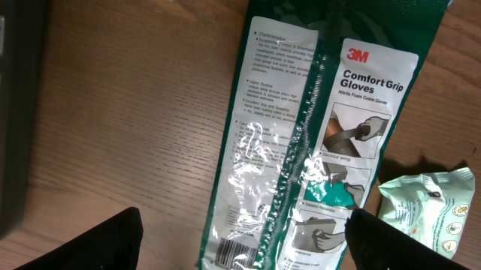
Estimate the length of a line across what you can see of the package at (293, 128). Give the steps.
Real size ~ 13.0 cm
Opposite edges: (227, 115), (385, 146)
Size in pixels = sqrt((385 - 227)**2 + (146 - 115)**2) = 161 px
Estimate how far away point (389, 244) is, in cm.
6.7
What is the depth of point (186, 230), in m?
0.242
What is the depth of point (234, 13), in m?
0.185
